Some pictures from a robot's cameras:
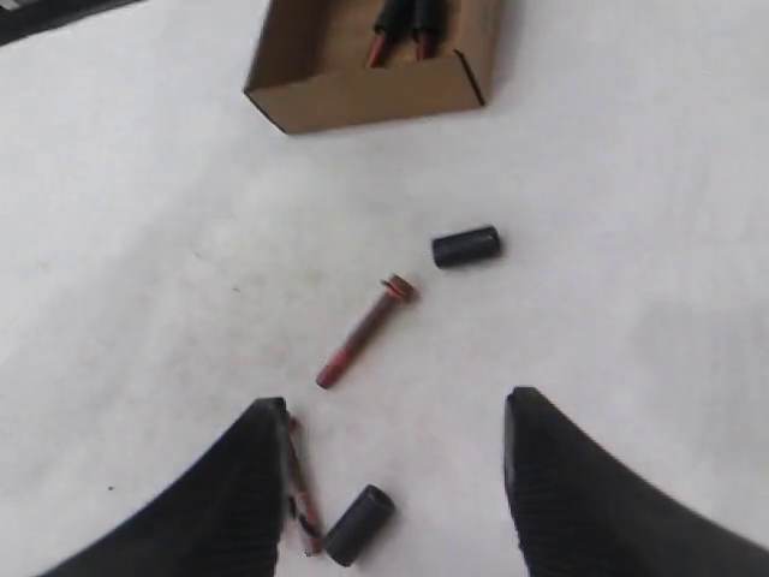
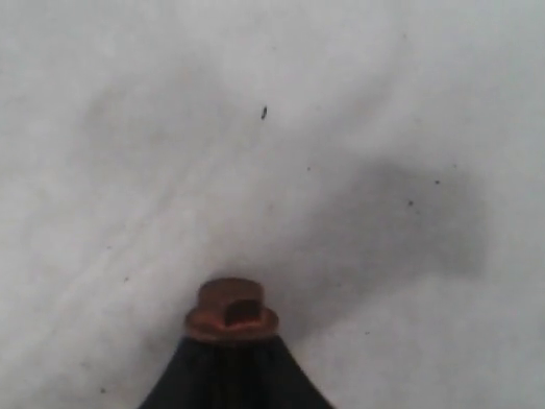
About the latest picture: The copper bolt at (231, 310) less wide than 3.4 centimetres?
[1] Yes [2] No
[1]
